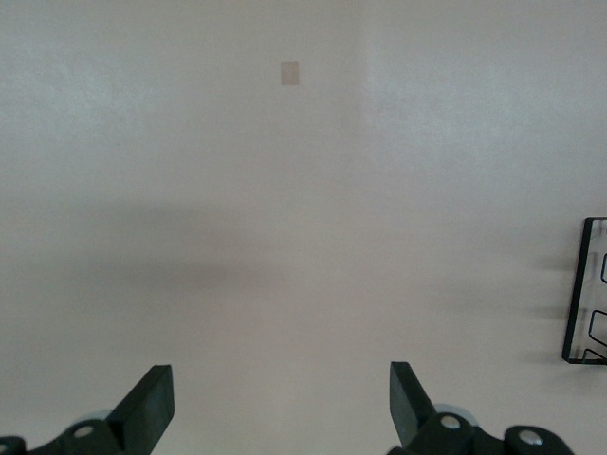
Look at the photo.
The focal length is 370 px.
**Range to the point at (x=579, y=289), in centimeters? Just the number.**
54.1

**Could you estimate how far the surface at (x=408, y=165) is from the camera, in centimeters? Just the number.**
50.4

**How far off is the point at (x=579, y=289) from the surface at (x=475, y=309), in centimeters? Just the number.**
15.4

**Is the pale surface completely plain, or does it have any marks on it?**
It is mostly plain, with a small pinkish-beige rectangle near the top and some soft, blurry shadows.

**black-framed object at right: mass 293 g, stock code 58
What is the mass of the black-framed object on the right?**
293 g

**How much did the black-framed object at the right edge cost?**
Can't tell from the photo

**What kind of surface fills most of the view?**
A smooth, pale, off-white surface with a slight sheen fills most of the view.

